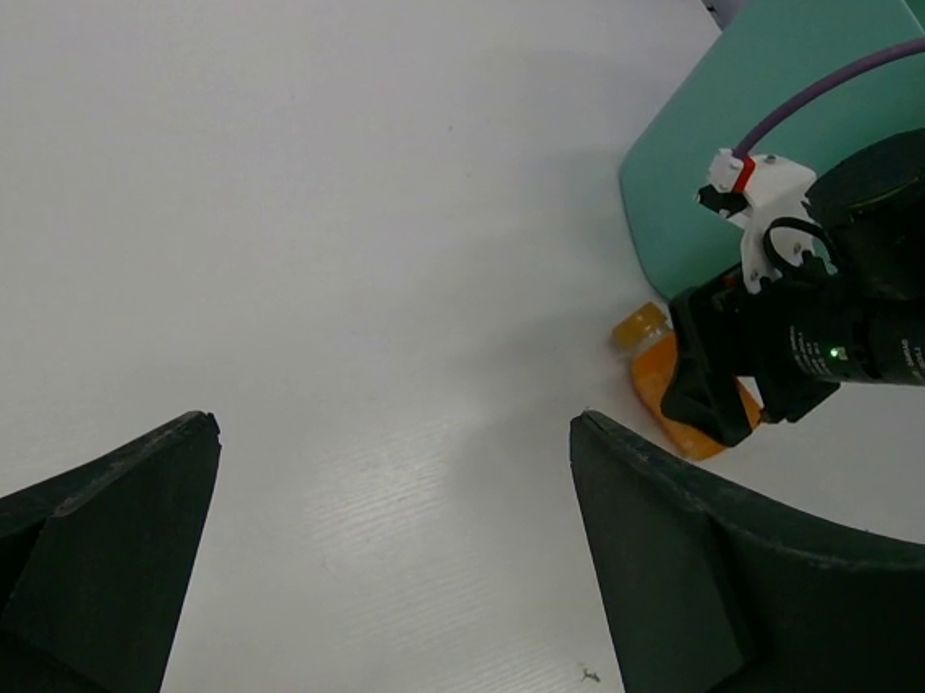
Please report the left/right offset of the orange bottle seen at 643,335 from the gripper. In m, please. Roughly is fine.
right by 0.18 m
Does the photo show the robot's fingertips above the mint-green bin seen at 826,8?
no
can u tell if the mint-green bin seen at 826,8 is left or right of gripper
right
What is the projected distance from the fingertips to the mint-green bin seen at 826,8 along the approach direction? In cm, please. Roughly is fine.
32 cm
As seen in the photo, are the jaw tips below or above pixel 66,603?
above
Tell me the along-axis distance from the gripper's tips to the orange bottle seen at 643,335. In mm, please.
237 mm
